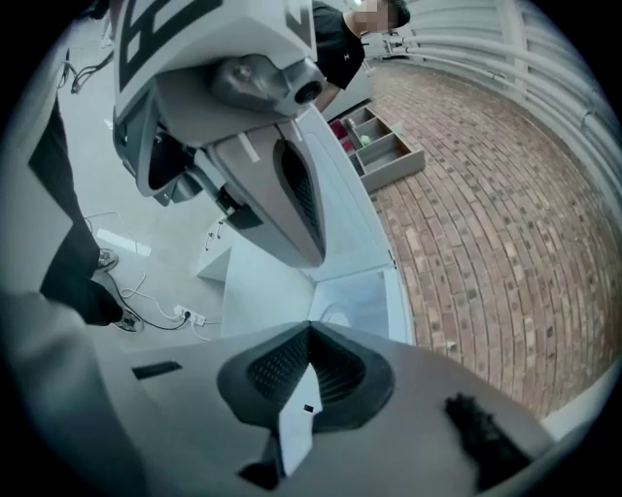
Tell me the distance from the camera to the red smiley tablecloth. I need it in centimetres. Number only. Not in view.
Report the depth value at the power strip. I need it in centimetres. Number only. 59.5
